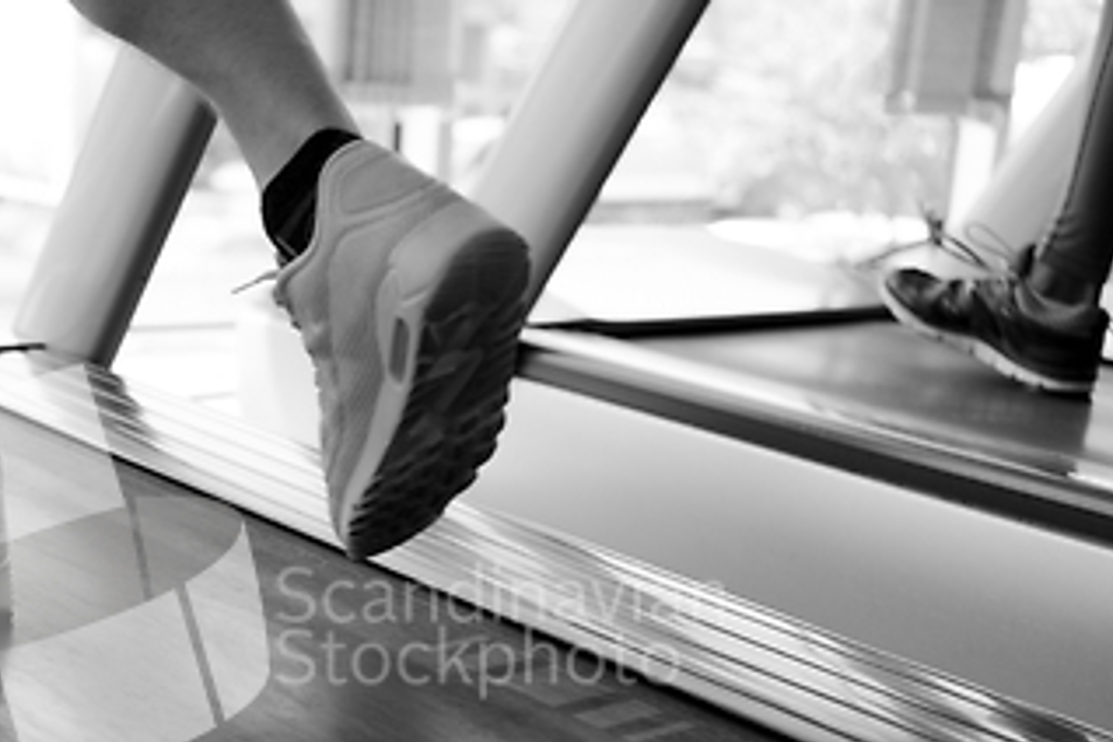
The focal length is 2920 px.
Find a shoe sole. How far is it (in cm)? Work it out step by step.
Position in the image: (435, 376)
Opposite edges: (383, 551), (484, 215)
Span in pixels = sqrt((484 - 383)^2 + (551 - 215)^2) = 351 px
Actual span: about 20.6 cm
Distance from the camera = focal length * actual span / span in pixels = 2920 * 20.6 / 351 = 171.4 cm
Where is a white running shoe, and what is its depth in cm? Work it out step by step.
Position in the image: (404, 341)
Opposite edges: (397, 155), (404, 540)
Span in pixels = sqrt((404 - 397)^2 + (540 - 155)^2) = 385 px
Actual span: about 22.6 cm
Distance from the camera = focal length * actual span / span in pixels = 2920 * 22.6 / 385 = 171.4 cm
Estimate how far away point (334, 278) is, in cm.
173.7
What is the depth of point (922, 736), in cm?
187.2
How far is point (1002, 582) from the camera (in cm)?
233.8
